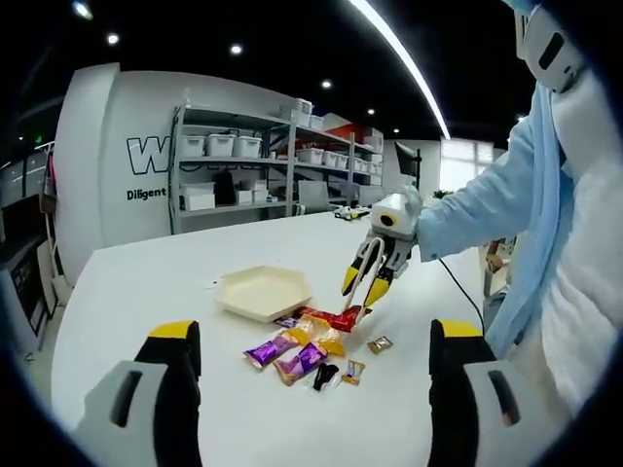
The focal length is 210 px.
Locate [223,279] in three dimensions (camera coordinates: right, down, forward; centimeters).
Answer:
(-22.4, 11.3, 45.9)

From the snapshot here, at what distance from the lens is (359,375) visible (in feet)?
0.812

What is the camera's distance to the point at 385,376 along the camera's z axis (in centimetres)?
24.1

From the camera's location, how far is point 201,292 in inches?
17.19

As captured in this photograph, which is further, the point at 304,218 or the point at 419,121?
the point at 419,121

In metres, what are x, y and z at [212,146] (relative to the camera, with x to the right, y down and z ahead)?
(-1.086, -0.920, 1.852)

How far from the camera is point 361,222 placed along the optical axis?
1384 millimetres

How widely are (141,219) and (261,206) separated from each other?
157.2cm

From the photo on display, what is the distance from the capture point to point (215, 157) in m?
1.881

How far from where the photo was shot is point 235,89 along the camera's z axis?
2.376 m

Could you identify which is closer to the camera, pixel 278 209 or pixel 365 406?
pixel 365 406

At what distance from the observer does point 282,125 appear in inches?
105.11

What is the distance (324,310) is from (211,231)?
2.685ft

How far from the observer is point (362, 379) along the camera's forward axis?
0.239 m

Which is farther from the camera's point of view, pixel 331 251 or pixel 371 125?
pixel 371 125

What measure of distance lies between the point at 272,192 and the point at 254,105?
146.9 centimetres

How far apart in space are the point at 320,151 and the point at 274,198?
1.121 metres
